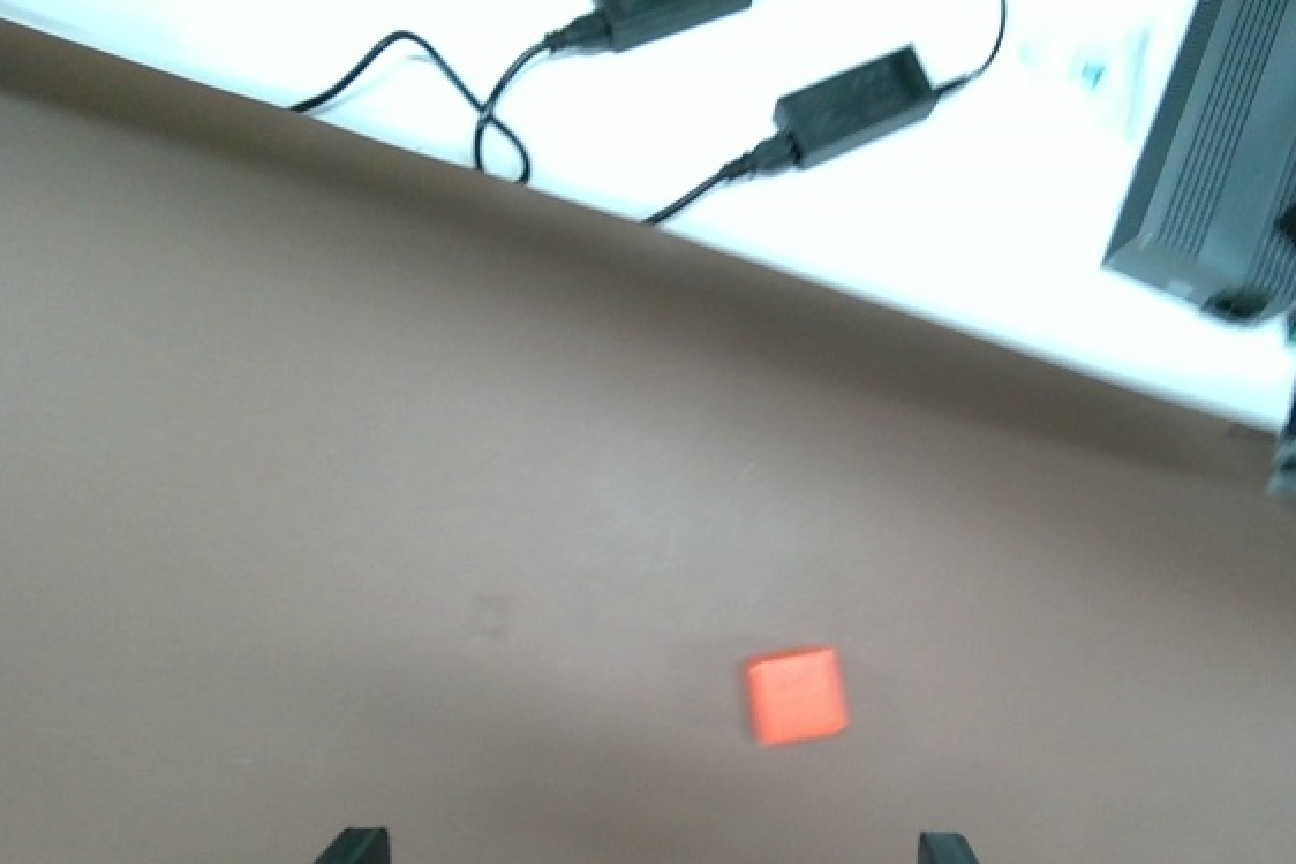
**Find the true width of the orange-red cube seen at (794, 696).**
That'd be about 6.3 cm.

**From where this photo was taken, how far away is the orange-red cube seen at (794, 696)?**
54.1 cm or so.

